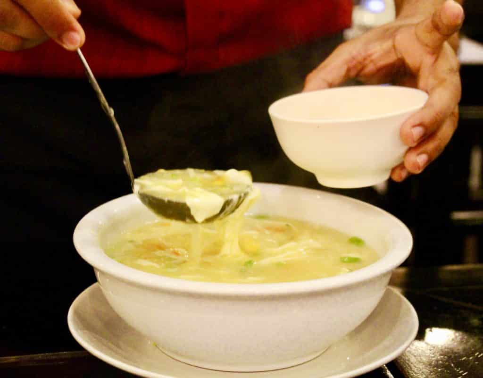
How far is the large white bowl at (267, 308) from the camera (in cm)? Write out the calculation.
Edges: (73, 243), (413, 243)
True span ~ 20.1 cm
Apparent span = 413 - 73 = 340 px
Focal length ~ 1190 px
Distance from the camera = focal length * true span / apparent span = 1190 * 20.1 / 340 = 70.3 cm
